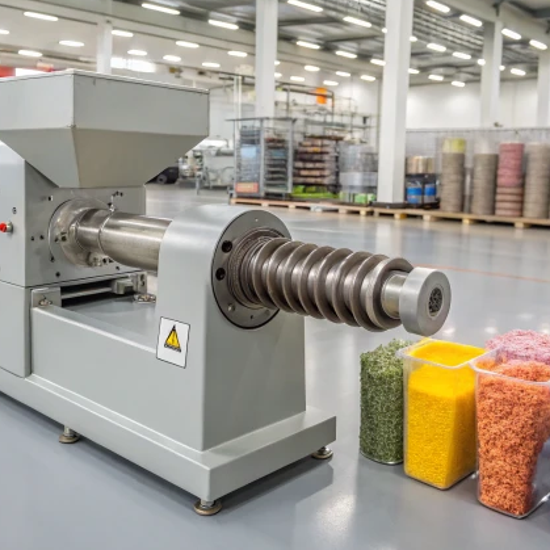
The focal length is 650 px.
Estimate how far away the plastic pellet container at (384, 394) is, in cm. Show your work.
Edges: (393, 339), (387, 465)
Actual size ≈ 38.5 cm
Size in pixels = √((393 − 387)² + (465 − 339)²) = 126 px
Distance from the camera = focal length × actual size / size in pixels = 650 × 38.5 / 126 = 198.6 cm
